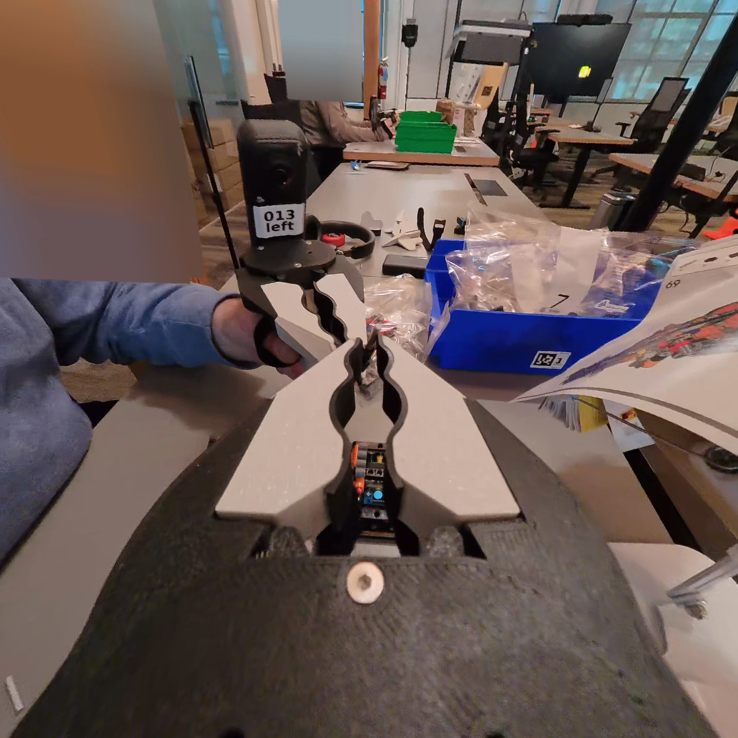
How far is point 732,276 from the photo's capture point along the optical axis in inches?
8.20

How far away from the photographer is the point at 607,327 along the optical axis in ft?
1.131

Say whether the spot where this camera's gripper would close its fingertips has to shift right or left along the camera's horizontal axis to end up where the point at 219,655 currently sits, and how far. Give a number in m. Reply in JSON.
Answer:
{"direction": "left", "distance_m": 0.021}

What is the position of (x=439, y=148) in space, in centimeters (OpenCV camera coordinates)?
(34.3, -107.1, 150.4)

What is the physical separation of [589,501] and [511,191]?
1.211 metres

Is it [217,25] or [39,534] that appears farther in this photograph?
[217,25]

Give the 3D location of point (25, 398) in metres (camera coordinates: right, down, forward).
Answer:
(-0.301, 0.026, 0.272)

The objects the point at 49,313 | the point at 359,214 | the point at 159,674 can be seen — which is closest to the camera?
the point at 159,674

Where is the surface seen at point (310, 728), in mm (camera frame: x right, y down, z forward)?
(-7, 43, 37)

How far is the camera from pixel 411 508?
0.071 metres

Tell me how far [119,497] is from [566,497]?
1.200ft

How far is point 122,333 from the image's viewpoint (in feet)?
1.226

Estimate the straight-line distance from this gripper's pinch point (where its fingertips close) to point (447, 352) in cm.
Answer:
26.6

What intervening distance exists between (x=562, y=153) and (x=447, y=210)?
566.4 centimetres

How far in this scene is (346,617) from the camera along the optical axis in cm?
4.6

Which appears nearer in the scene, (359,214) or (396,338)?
(396,338)

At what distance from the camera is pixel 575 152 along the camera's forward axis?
4.967 metres

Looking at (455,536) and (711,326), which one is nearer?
(455,536)

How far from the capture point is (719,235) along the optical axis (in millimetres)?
2104

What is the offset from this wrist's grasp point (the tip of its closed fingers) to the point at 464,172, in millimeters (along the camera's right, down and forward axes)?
(425, -859, 1226)

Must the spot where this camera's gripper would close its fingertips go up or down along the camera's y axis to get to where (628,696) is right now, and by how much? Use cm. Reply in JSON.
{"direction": "down", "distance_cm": 5.6}

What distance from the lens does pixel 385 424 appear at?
1.167 ft

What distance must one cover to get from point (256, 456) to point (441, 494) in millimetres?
44

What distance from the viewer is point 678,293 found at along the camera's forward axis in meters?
0.240

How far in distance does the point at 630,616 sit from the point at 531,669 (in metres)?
0.022

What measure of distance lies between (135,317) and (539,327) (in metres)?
0.473

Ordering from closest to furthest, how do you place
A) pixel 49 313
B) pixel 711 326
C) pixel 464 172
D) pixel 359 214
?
pixel 711 326 < pixel 49 313 < pixel 359 214 < pixel 464 172
